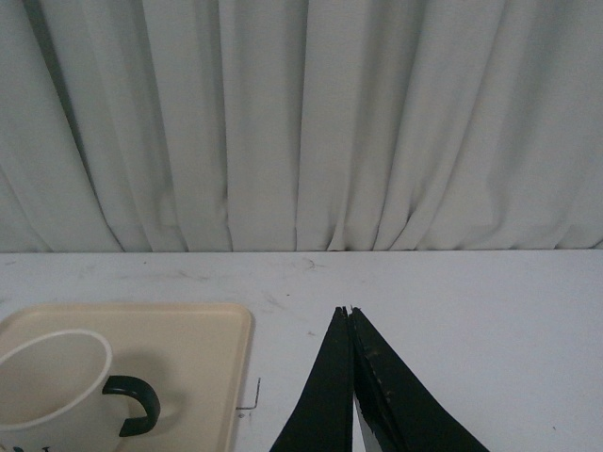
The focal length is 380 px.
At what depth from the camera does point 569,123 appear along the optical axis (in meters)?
0.469

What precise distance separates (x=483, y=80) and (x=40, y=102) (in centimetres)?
53.1

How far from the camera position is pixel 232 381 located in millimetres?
391

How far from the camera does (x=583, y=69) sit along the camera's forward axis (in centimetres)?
43.1

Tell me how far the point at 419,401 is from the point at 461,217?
53.7 centimetres

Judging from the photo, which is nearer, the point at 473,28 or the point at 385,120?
the point at 473,28

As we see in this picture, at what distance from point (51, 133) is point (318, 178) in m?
0.344

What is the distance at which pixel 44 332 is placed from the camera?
0.457 meters

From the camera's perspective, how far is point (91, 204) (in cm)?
53.4

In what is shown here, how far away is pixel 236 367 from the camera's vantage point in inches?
15.93

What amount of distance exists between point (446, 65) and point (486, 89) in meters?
0.067

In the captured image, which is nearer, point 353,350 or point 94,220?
point 353,350

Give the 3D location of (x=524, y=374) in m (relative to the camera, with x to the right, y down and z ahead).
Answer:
(0.243, 0.157, 0.405)

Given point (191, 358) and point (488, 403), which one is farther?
point (191, 358)

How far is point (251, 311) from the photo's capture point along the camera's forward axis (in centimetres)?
48.9

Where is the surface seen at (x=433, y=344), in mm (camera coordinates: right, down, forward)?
(156, 135, 442)

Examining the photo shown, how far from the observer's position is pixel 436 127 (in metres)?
0.468

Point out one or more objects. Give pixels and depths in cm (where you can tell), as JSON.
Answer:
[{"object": "mug", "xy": [47, 395]}, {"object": "plate", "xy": [198, 348], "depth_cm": 43.3}]
